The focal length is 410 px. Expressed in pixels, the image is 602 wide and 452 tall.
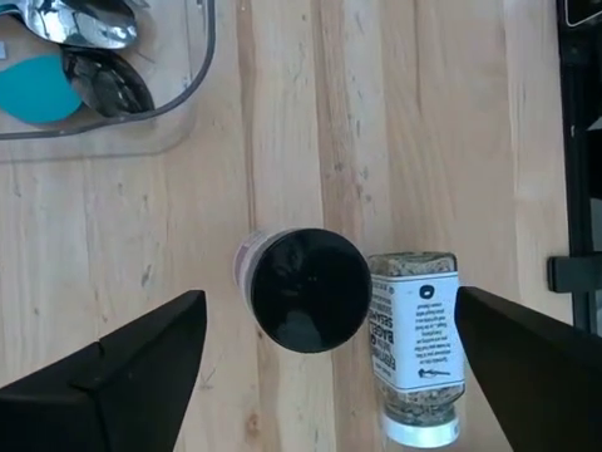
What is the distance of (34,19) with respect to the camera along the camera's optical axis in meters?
0.206

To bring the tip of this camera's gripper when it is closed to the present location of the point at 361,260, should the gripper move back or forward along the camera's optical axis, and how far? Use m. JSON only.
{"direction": "forward", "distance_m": 0.040}

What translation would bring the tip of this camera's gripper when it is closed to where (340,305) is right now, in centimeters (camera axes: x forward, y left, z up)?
(3.7, -0.7, -0.8)

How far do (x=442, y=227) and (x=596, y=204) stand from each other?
130mm

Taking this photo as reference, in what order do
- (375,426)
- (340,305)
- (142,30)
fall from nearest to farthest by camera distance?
(340,305), (142,30), (375,426)

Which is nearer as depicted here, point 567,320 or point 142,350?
point 142,350

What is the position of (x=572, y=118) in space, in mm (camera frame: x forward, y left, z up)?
(303, -200, 79)

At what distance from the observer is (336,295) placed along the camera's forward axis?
14.6 cm

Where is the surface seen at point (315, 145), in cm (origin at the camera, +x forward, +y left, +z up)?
(26.1, -0.9, 5.2)

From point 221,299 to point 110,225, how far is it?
7.8 centimetres

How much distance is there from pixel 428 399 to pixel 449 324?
4.4 cm

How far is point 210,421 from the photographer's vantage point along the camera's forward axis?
0.244 m

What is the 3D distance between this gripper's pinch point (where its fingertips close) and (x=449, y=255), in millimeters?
151

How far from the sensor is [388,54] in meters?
0.274

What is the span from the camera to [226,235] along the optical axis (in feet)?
0.814

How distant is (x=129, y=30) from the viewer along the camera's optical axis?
227mm

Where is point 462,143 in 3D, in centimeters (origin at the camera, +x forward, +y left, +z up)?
(28.5, -11.2, 5.7)

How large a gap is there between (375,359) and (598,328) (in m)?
0.187

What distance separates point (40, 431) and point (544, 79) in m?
0.355

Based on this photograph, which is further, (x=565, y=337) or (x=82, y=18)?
(x=82, y=18)

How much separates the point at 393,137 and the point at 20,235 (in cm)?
23.4

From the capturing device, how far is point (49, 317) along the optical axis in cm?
22.6

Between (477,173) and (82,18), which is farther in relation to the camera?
(477,173)

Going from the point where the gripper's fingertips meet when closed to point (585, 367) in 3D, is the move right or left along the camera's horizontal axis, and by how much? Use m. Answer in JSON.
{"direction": "right", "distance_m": 0.038}

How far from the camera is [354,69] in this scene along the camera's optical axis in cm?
26.8

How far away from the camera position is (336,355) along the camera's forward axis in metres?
0.261

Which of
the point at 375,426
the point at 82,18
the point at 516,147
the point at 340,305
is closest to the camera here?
the point at 340,305
